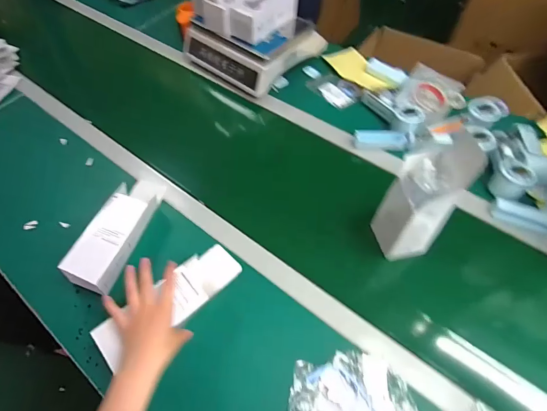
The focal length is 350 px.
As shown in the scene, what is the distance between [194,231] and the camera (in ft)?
2.244

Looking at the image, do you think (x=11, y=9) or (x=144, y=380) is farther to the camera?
(x=11, y=9)

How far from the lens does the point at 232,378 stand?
552 mm

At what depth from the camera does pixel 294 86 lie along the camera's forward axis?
2.967 ft

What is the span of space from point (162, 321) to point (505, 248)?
0.735 metres

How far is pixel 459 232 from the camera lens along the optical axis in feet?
2.921

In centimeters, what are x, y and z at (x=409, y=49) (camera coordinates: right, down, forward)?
(52.3, -61.3, 138.2)

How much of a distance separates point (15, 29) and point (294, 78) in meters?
1.230

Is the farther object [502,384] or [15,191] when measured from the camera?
[502,384]

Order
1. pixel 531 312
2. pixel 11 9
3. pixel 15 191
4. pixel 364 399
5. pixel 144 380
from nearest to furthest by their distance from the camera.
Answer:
pixel 144 380
pixel 364 399
pixel 15 191
pixel 531 312
pixel 11 9

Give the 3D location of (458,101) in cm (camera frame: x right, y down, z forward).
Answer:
(44.1, -25.4, 87.4)

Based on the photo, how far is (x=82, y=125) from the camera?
802 millimetres

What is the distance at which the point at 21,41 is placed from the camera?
4.335 feet

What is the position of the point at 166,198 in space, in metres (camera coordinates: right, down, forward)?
(-0.221, -0.016, 0.698)

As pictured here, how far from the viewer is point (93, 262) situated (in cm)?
55.2

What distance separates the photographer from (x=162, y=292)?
48.5cm

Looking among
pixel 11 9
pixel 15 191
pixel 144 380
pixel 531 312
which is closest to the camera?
pixel 144 380

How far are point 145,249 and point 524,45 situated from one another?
1950 millimetres

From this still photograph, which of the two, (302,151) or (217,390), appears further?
(302,151)

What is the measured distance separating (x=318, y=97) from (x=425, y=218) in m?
0.454

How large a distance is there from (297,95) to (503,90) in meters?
1.071

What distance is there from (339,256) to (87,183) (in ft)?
1.877

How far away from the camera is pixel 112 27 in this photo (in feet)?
3.431
